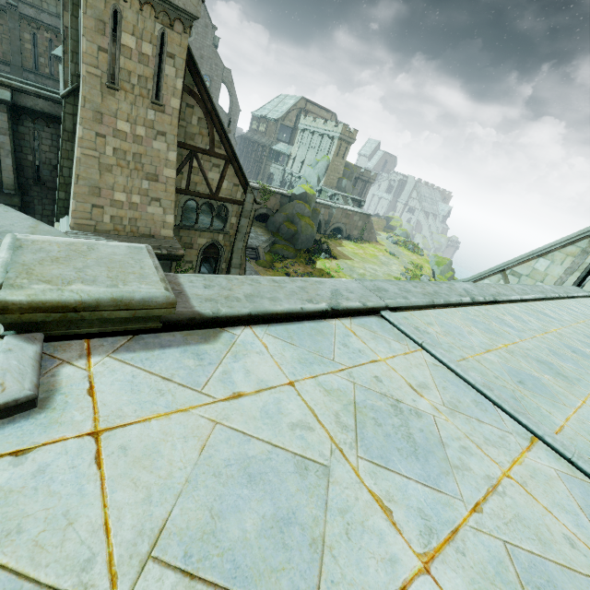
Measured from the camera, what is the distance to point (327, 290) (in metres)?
3.65

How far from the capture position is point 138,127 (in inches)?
496

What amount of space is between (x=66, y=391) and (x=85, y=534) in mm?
766

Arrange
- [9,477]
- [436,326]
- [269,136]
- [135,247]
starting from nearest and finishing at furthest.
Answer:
1. [9,477]
2. [135,247]
3. [436,326]
4. [269,136]

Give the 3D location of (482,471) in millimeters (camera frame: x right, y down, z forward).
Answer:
(1320, 1242, 2076)

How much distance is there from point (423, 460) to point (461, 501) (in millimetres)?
283

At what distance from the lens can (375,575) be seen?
4.36 feet

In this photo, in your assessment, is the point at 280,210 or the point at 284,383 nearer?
the point at 284,383

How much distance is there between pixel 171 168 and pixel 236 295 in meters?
13.7

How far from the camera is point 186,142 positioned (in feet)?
51.9

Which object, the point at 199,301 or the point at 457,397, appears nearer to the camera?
the point at 199,301

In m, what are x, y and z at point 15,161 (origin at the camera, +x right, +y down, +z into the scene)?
(-13.55, -6.45, 14.29)

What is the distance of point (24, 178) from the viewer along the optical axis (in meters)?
14.8

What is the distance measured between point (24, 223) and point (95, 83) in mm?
12314

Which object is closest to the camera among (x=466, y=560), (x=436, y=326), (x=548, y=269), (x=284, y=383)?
(x=466, y=560)

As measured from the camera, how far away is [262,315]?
9.01 feet

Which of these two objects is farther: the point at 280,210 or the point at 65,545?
the point at 280,210

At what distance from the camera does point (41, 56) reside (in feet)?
75.7

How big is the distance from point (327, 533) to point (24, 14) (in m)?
35.6

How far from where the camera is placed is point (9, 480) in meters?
1.21

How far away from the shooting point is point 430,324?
4090 mm

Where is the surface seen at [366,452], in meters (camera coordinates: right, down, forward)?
(0.46, 1.02, 1.91)

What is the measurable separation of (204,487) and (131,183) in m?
15.1
